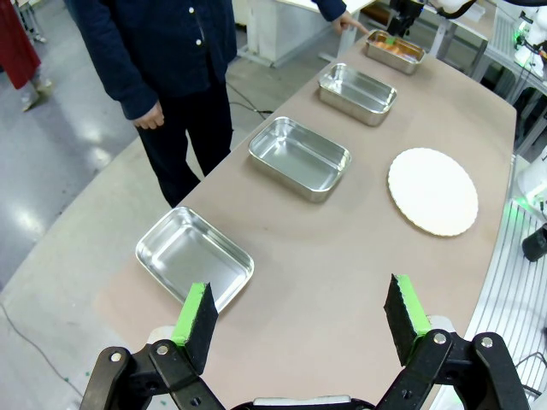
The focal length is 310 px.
Checking: how far is the table at pixel (x=343, y=282) from my camera right now (mm)? Digits only.
=> 523
From the camera's viewpoint, is the spot at (x=131, y=67) closer in than the spot at (x=238, y=98)? Reply YES or NO.
=> YES
Which has the larger distance to the camera, the spot at (x=379, y=68) or the spot at (x=199, y=241)?
=> spot at (x=379, y=68)
Report the depth value at the spot at (x=285, y=107). Report lengths in mm. Digits only.
=> 730
Camera-wise, the spot at (x=156, y=269) or the spot at (x=429, y=73), which is closer?
=> spot at (x=156, y=269)
Any idea how far the spot at (x=156, y=269) is from the table at pixel (x=343, y=282) (mm)? Digits only.
=> 322
